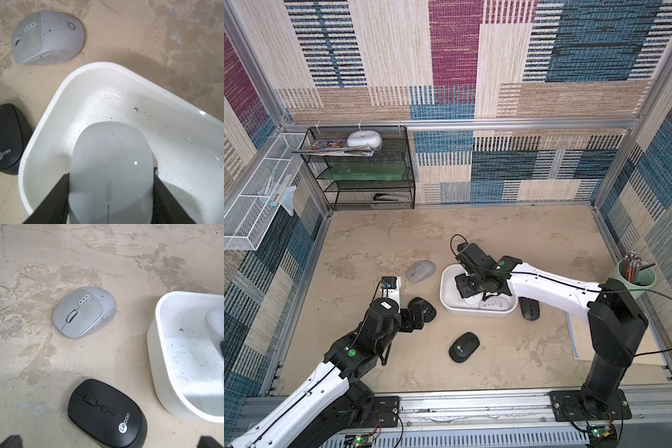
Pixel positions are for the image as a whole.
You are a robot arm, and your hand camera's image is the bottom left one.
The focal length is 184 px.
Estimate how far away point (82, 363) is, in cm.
24.8
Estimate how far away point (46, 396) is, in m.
0.22
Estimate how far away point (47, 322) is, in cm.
26.6
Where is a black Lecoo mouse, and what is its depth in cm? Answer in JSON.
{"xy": [105, 417], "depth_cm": 19.7}
